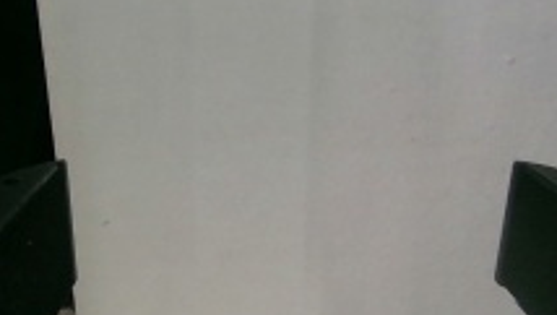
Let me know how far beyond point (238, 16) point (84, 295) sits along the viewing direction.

1.3 inches

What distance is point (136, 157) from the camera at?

8.8 inches

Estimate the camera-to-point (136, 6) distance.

8.3 inches

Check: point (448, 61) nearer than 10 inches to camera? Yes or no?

yes

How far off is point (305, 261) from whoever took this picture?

8.8 inches

